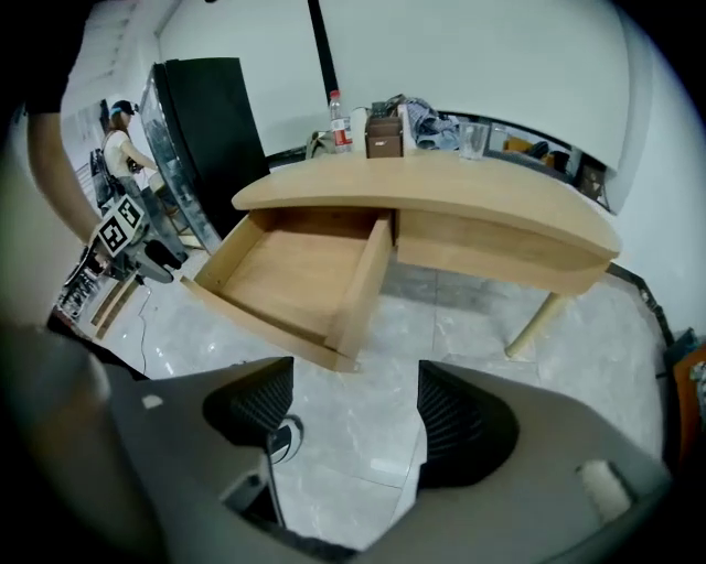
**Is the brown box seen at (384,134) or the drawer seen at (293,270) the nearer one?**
drawer

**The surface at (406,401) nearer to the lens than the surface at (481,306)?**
Yes

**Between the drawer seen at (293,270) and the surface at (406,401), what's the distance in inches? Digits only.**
18.0

